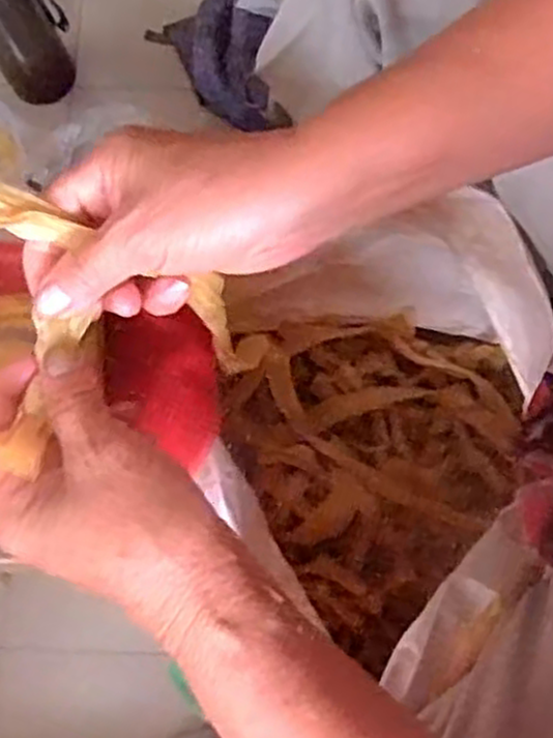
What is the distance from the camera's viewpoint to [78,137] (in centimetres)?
76.0

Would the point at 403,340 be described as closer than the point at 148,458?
No

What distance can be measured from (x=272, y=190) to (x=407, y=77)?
0.066 meters

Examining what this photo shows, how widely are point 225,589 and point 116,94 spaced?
0.784m

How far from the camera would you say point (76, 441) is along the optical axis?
0.305m

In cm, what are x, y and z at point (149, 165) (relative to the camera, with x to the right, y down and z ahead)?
(-4.8, -7.9, 31.0)

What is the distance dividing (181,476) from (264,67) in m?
0.443

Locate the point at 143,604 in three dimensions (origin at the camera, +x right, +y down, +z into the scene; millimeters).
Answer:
(-46, 82, 288)

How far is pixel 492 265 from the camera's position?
55.5 cm

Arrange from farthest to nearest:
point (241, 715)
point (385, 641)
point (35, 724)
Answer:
point (35, 724) > point (385, 641) > point (241, 715)

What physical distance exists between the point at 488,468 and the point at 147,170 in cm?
44.7

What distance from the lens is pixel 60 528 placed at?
0.295 metres

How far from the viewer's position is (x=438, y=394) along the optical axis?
676 mm

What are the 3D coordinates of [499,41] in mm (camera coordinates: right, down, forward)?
(82, -121, 289)

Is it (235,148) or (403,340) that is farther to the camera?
(403,340)

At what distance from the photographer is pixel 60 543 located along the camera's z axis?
0.970 ft

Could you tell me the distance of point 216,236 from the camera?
1.000 ft

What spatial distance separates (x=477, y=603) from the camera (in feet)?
1.568

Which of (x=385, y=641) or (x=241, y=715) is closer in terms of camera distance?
(x=241, y=715)

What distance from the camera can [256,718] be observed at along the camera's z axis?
0.278 m

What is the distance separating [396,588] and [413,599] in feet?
0.057

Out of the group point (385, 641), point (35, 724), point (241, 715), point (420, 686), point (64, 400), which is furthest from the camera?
point (35, 724)
